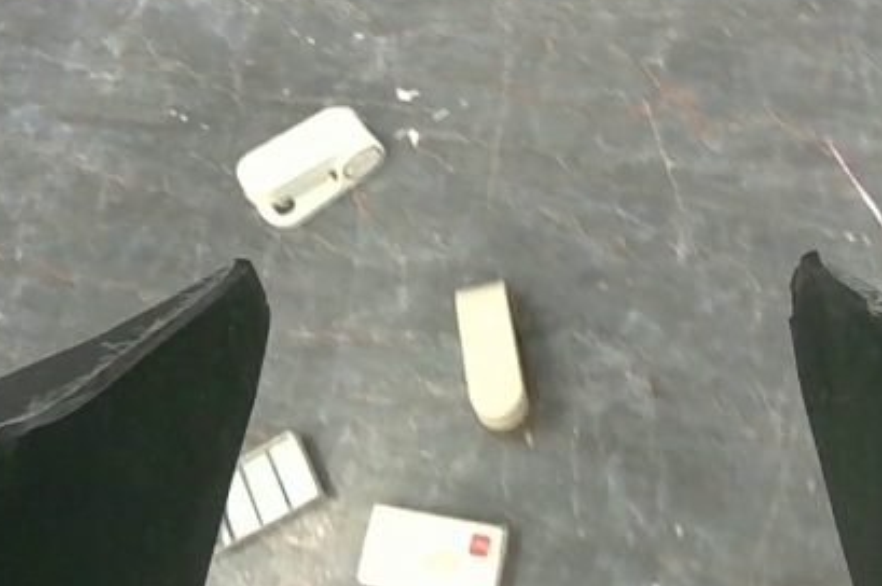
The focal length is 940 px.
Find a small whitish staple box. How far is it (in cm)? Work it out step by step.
Pixel: (434, 556)
Edge pixels: (365, 542), (500, 570)
Size in pixels = √((500 − 365)² + (570 − 542)²) = 138 px
Physical size ≈ 5.6 cm
Depth = focal length × physical size / size in pixels = 940 × 5.6 / 138 = 38.1 cm
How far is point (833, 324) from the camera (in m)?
0.13
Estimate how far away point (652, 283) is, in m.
0.42
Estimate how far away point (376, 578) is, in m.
0.37
